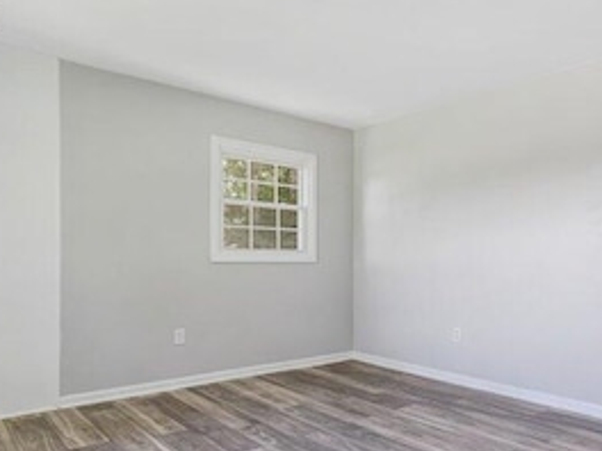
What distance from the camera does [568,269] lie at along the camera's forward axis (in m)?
3.29

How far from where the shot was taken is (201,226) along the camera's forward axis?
15.6 feet

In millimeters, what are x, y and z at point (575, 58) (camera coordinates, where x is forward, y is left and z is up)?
(3225, -1892, 1158)

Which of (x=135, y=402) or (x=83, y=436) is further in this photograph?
(x=135, y=402)

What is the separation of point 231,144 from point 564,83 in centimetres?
287

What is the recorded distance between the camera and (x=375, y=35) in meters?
3.25

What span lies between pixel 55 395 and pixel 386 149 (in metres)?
3.37

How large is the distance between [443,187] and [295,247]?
1652 millimetres

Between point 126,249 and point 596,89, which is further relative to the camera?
point 126,249

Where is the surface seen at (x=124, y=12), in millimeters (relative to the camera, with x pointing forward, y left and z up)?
(3367, 891, 1175)

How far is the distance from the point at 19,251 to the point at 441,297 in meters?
3.10

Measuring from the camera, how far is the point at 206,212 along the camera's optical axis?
477cm

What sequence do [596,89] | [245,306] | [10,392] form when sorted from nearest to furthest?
[596,89]
[10,392]
[245,306]

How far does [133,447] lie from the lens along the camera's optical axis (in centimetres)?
319

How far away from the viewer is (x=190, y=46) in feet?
12.4

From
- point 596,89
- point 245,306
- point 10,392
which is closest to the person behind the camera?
point 596,89

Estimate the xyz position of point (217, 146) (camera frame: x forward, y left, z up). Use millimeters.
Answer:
(4842, 603, 653)

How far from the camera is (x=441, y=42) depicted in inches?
128

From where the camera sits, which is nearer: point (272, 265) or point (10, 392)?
point (10, 392)

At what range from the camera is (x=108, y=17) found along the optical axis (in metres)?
3.46

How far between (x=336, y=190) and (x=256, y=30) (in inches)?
92.5

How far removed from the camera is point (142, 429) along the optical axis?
11.5 ft

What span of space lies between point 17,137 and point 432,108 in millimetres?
3091
